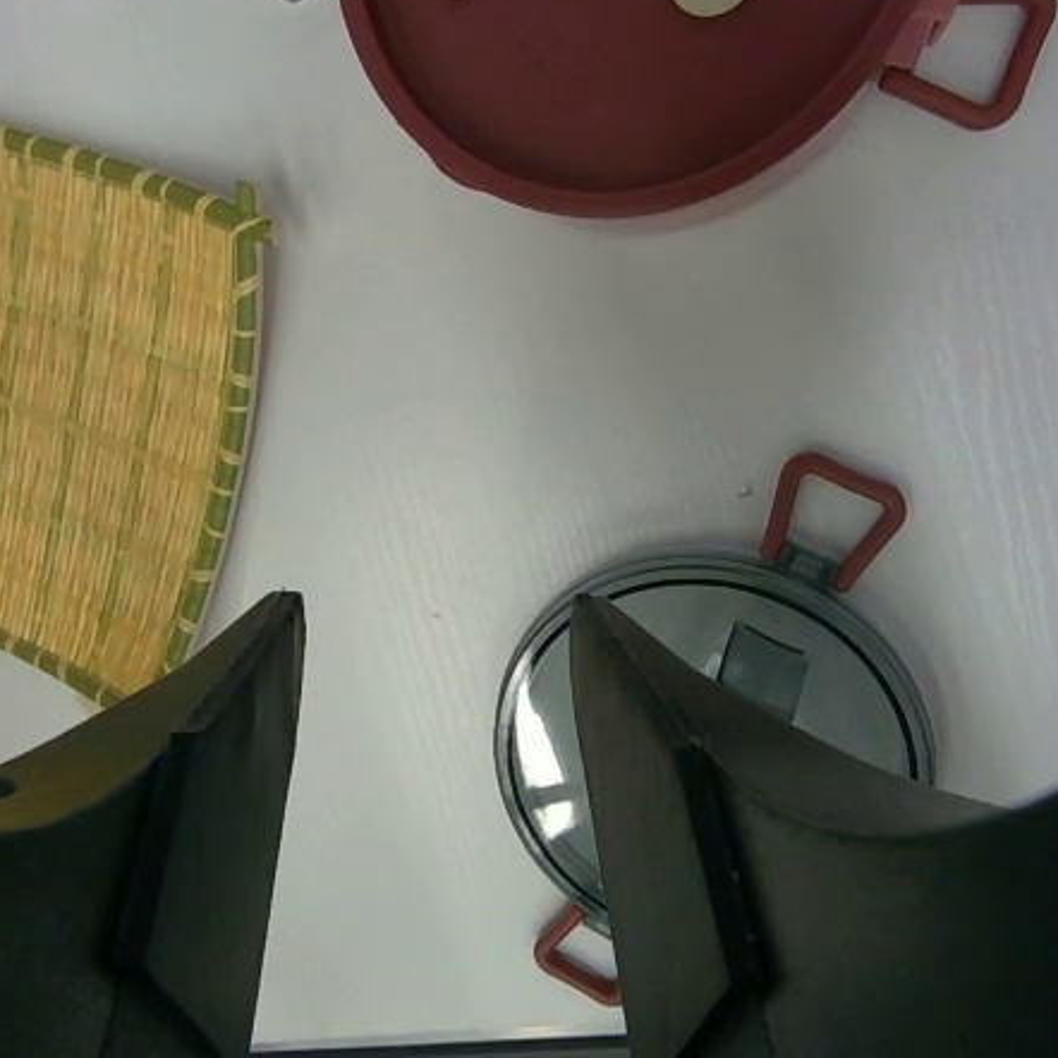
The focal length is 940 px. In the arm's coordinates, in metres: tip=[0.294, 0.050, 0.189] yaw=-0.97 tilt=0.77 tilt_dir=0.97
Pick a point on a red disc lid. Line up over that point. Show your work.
Red disc lid: at (523, 39)
Spot straight below the gripper: (614, 469)
Offset right in the picture ≈ -0.015 m
Offset up in the picture ≈ 0.119 m
Picture right, in the arm's axes = (cos(yaw), sin(yaw)) = (cos(-0.97), sin(-0.97)) = (0.565, -0.825)
Picture up, in the arm's axes = (-sin(yaw), cos(yaw)) = (0.825, 0.565)
Move = offset right × picture right + offset up × picture up = -0.015 × (0.565, -0.825) + 0.119 × (0.825, 0.565) = (0.090, 0.080) m
Goal = tip + move = (0.294, 0.050) + (0.090, 0.080) = (0.384, 0.130) m
Distance to move = √(0.090² + 0.080²) = 0.120 m
Already lined up (within 0.02 m)? 0.120 ≥ 0.02, so no
